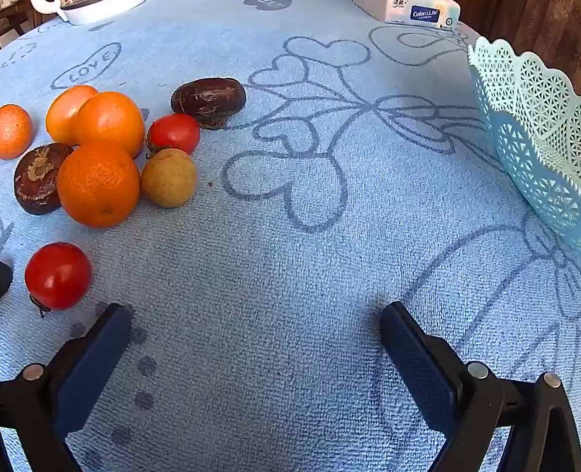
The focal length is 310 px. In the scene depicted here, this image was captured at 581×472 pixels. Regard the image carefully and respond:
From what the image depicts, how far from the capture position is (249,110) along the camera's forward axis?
175mm

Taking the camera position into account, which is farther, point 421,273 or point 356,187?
point 356,187

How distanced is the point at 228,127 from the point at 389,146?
0.306 feet

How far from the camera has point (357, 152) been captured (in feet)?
0.53

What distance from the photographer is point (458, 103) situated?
0.21 m

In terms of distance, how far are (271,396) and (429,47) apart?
0.35 m

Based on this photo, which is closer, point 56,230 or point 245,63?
point 56,230

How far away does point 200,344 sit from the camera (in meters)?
0.10

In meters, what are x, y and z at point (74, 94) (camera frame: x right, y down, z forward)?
(-0.126, -0.084, 0.134)

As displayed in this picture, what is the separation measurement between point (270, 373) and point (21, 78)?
37.0 centimetres

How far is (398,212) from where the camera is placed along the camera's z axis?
0.467ft

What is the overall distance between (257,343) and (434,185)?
0.400 feet

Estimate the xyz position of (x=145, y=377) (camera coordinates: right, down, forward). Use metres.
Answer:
(-0.050, 0.052, 0.092)

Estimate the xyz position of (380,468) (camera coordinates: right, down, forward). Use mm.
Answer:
(35, 82, 82)

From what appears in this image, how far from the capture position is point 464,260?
13.0cm

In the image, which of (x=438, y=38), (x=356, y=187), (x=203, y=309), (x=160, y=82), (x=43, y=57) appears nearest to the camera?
(x=203, y=309)

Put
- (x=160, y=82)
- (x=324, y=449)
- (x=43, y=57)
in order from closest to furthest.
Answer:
(x=324, y=449)
(x=160, y=82)
(x=43, y=57)

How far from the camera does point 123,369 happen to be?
0.302ft

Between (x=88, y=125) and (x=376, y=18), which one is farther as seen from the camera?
(x=376, y=18)

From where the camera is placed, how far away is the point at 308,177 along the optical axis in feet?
0.49

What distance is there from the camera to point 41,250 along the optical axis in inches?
3.64

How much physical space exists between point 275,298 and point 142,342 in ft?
0.17

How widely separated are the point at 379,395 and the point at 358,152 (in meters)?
0.12
